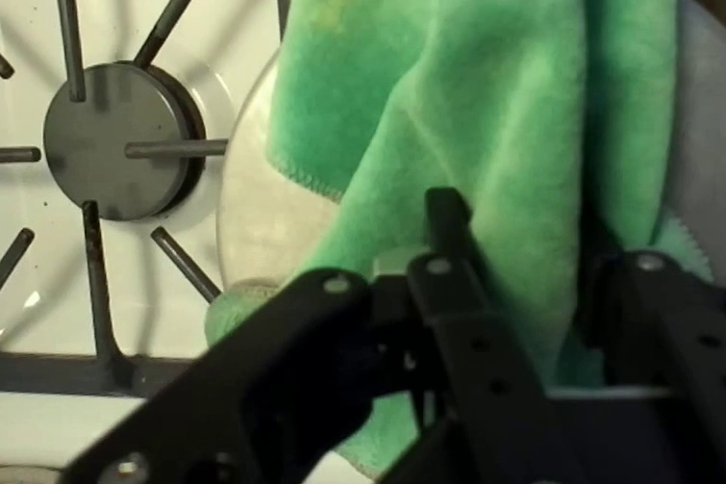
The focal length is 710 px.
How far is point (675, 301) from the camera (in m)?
0.114
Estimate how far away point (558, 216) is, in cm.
13.7
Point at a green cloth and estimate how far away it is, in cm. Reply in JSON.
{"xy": [477, 56], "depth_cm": 14.4}
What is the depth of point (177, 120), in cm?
35.4
